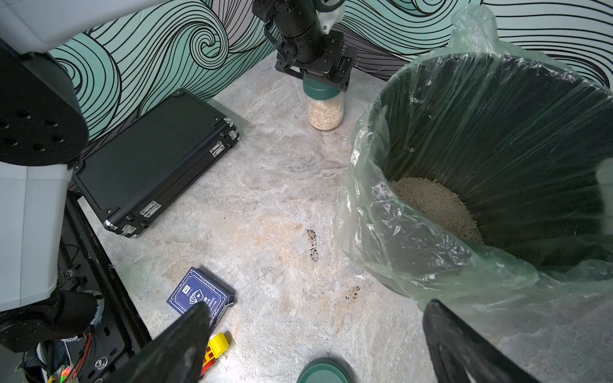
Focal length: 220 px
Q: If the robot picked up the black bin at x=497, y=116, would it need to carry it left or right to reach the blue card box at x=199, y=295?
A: left
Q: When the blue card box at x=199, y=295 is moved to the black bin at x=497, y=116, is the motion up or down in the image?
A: up
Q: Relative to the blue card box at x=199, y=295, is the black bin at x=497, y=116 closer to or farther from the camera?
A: closer
